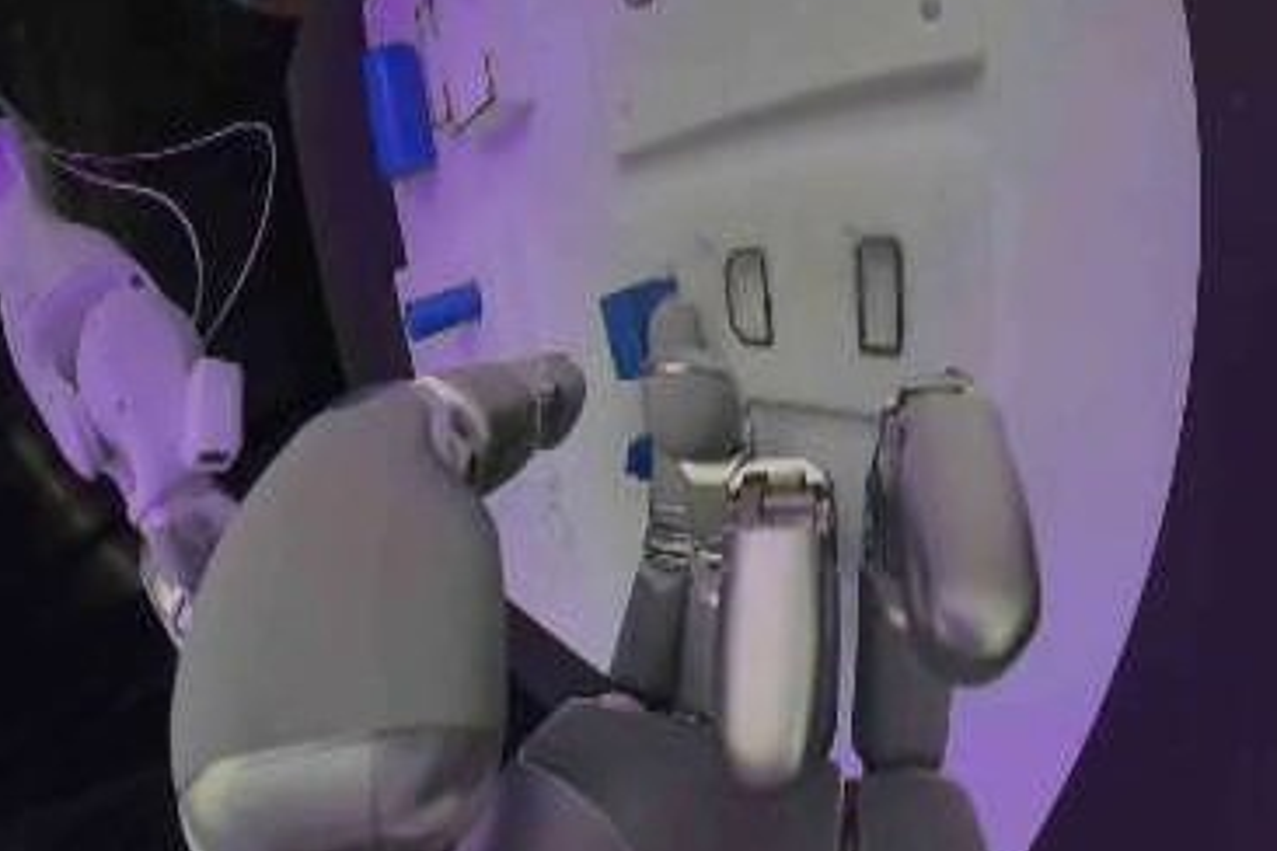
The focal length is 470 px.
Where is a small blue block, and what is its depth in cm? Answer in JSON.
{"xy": [392, 81], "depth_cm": 22.0}
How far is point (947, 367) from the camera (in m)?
0.092
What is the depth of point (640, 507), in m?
0.196
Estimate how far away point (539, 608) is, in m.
0.293
